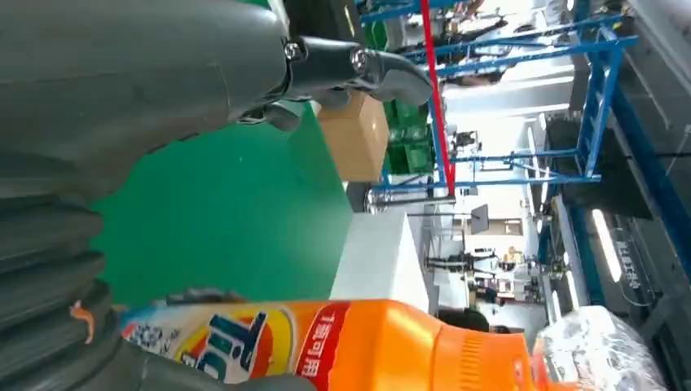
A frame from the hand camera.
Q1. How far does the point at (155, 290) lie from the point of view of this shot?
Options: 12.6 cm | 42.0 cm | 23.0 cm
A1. 42.0 cm

